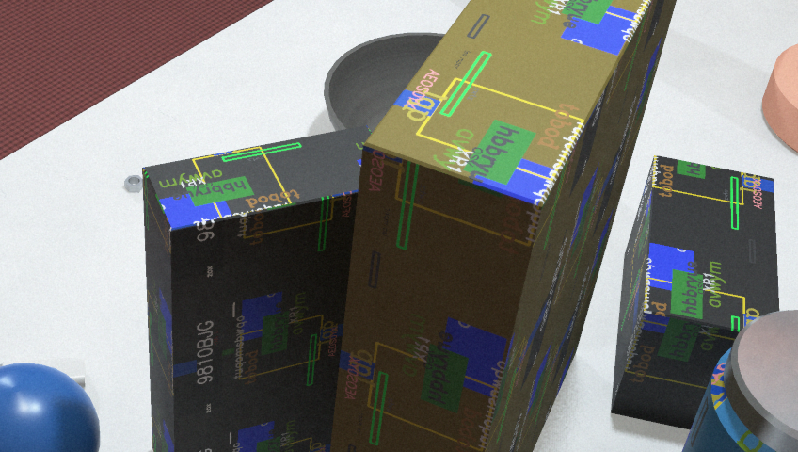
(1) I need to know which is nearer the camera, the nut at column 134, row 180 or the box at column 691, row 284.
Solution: the box
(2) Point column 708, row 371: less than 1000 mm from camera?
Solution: Yes
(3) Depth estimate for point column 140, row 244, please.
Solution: Roughly 727 mm.
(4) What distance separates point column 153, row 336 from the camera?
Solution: Roughly 559 mm from the viewpoint.
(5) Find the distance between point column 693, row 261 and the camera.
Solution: Roughly 649 mm.
